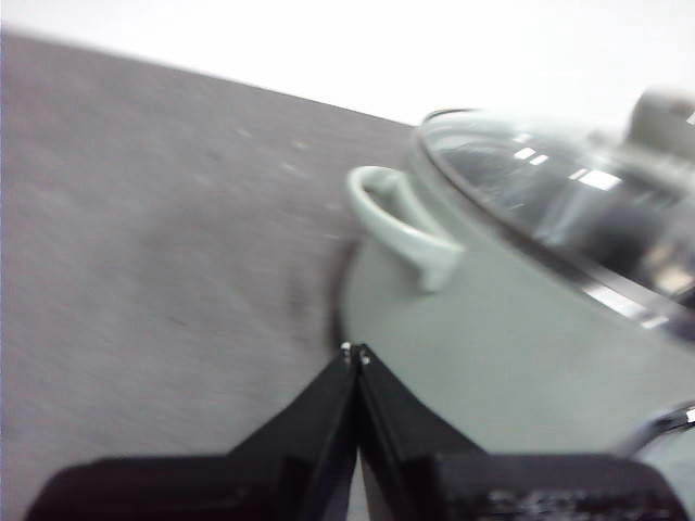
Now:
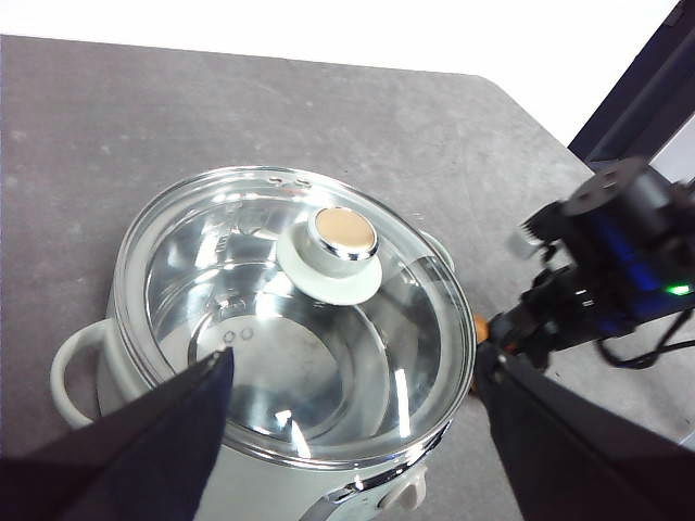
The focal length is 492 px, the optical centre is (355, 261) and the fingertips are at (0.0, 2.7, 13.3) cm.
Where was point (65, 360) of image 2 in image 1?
[364, 179]
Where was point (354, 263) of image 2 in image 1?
out of view
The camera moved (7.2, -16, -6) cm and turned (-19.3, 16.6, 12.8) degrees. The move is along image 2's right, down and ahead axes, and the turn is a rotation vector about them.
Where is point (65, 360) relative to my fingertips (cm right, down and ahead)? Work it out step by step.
In image 1: (364, 179)
Lens distortion: small
Without the rotation = (364, 179) rotated by (19.3, -16.6, -12.8) degrees = (166, 0)
Disparity in y = 0 - 360 = -360 px
Pixels from centre = 0 - 261 = -261 px
Depth = (focal length * move down - pixels from centre * move ahead) / disparity = (492 * (-16) - (-261) * (-6)) / (-360) = (-7872 - 1566) / (-360) = -9438 / (-360) = 26.2 cm
Right of the camera = (x - centre x) * depth / focal length = (65 - 355) * 26.2 / 492 = -15.4 cm
Down from the camera = (y - centre y) * depth / focal length = (360 - 261) * 26.2 / 492 = 5.3 cm
Offset = (right, down, depth) - fingertips = (-15.4, 5.3, 26.2) - (0.0, 2.7, 13.3) = (-15.4, 2.6, 12.9) cm
Between the fingers? no
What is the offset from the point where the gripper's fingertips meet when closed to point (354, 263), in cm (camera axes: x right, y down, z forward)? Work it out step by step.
In image 1: out of view, so can't triangulate
Depth ≈ 28.6 cm
Right of the camera = (x - centre x) * depth / focal length = (354 - 355) * 28.6 / 492 = -0.1 cm
Down from the camera = (y - centre y) * depth / focal length = (263 - 261) * 28.6 / 492 = 0.1 cm
Offset = (right, down, depth) - fingertips = (-0.1, 0.1, 28.6) - (0.0, 2.7, 13.3) = (-0.1, -2.6, 15.3) cm
Between the fingers? no
